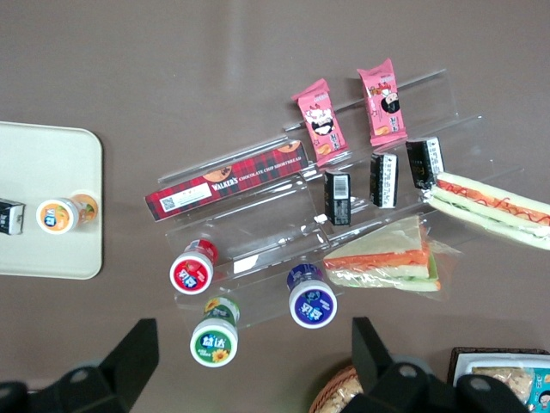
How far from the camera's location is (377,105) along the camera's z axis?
0.512 meters

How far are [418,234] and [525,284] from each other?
0.427 m

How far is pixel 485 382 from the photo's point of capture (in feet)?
0.288

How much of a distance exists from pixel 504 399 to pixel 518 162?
66.3 cm

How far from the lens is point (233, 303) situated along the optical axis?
46.2 cm

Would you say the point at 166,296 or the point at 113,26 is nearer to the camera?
the point at 113,26

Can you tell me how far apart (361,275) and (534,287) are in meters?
0.471

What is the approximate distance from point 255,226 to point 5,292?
0.473 meters

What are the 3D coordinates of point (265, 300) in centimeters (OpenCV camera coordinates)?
(-2.4, 17.6, 62.4)

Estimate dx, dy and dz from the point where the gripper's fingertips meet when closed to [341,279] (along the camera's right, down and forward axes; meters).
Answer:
(0.093, 0.043, 0.286)

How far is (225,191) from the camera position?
0.477 metres

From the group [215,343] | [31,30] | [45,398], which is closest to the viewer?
[45,398]

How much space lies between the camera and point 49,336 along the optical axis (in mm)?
617

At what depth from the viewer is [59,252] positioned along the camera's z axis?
59.0 centimetres

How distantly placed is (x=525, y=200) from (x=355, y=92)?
1.012 ft

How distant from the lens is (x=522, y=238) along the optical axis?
1.231 feet

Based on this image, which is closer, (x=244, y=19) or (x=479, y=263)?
(x=244, y=19)

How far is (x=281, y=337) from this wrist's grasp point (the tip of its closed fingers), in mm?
528

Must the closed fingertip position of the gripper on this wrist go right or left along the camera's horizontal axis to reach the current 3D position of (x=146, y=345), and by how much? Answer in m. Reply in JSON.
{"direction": "left", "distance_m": 0.042}

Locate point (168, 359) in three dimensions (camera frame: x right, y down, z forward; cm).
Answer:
(-21.3, 29.5, 63.8)

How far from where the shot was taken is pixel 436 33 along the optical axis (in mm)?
560

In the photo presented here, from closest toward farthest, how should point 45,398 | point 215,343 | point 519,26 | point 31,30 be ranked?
1. point 45,398
2. point 215,343
3. point 31,30
4. point 519,26

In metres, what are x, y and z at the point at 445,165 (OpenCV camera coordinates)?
(0.304, -0.075, 0.599)

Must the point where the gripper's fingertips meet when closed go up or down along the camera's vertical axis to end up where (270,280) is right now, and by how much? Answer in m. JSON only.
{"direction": "down", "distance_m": 0.081}

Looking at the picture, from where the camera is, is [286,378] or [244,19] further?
[286,378]

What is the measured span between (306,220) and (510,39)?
47.2cm

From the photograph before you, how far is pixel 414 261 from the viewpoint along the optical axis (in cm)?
36.9
